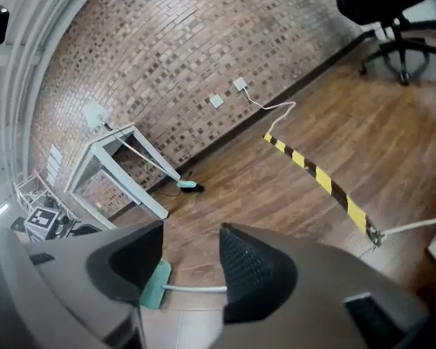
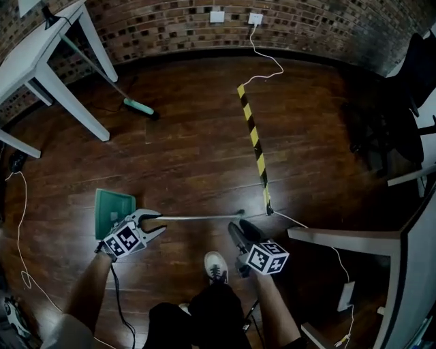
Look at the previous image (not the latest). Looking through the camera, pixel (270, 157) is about 714 mm away.
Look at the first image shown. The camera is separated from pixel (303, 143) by 613 mm.
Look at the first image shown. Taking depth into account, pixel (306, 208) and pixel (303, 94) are 1028 mm apart.
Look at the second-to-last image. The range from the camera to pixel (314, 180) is 451 mm.
